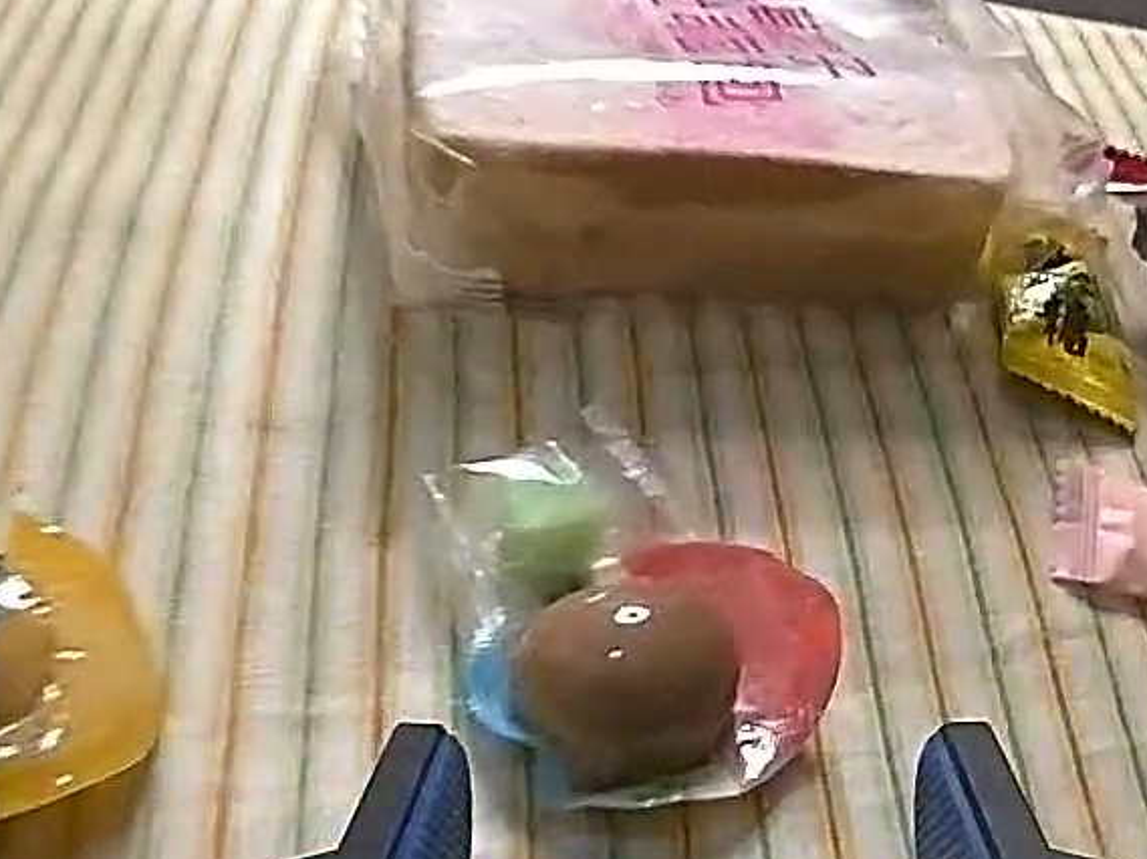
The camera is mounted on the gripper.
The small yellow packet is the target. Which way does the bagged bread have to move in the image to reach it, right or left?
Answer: right
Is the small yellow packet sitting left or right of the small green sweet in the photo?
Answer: right
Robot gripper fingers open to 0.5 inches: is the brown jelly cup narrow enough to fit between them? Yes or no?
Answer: no
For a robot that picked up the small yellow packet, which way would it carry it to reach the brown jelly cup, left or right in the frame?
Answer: left
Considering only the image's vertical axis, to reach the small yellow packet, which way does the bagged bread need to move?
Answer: down
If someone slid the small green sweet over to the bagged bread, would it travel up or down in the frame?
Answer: up
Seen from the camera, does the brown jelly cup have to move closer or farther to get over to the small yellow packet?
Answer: farther
